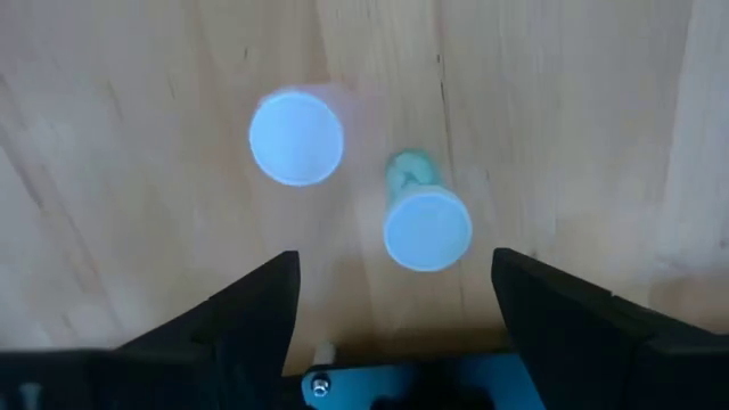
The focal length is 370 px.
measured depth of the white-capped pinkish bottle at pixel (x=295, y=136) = 0.100 m.
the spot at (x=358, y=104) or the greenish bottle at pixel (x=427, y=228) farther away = The spot at (x=358, y=104).
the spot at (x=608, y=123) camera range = 0.155 m.
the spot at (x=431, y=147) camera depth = 0.163 m.
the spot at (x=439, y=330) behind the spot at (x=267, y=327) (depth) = 0.123 m.
